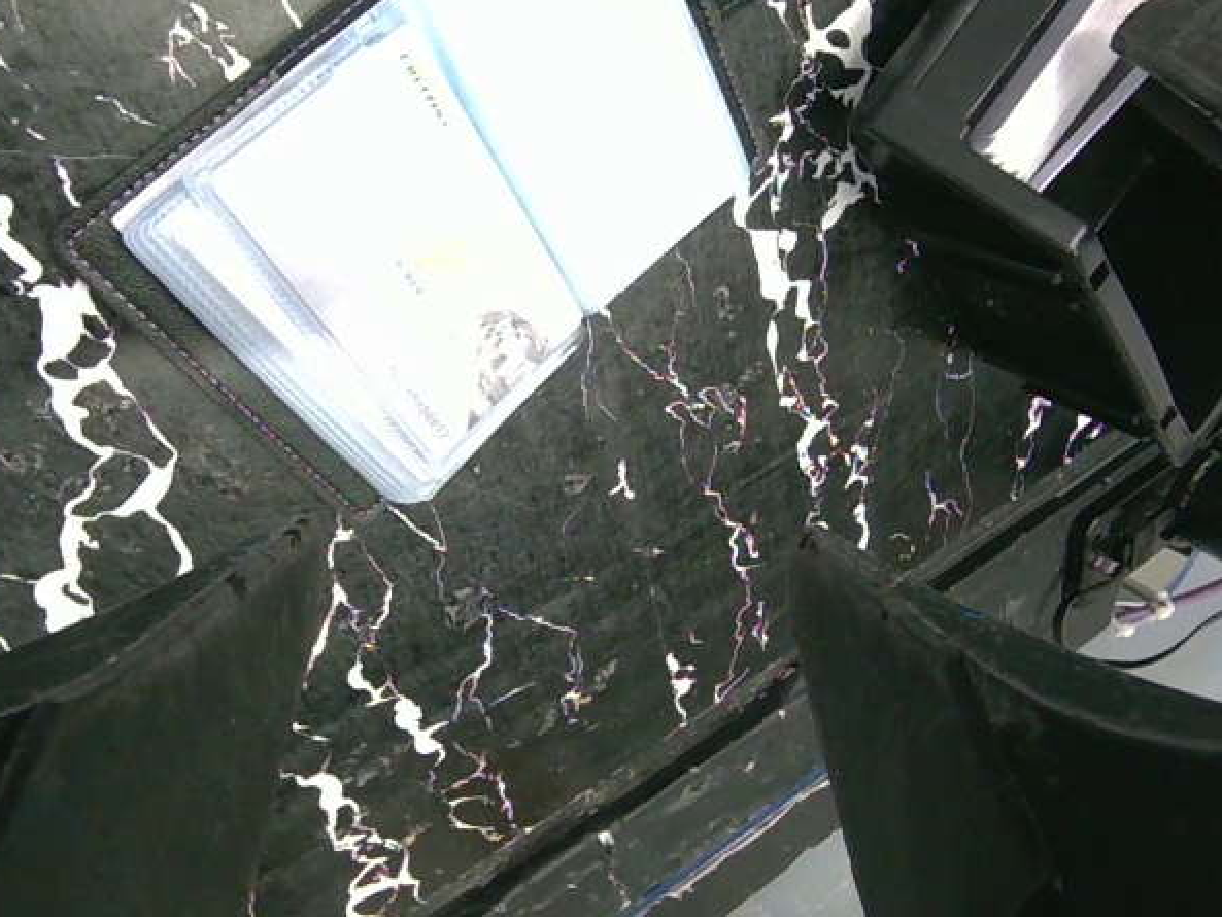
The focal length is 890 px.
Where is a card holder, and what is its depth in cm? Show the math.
Position in the image: (431, 238)
Endpoints: (329, 6), (617, 292)
Size in the image = sqrt((617 - 329)^2 + (292 - 6)^2) = 406 px
Physical size ≈ 9.9 cm
Distance from the camera = focal length * physical size / size in the image = 890 * 9.9 / 406 = 21.7 cm
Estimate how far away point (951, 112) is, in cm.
23.3
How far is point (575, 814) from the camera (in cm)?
35.4
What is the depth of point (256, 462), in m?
0.221
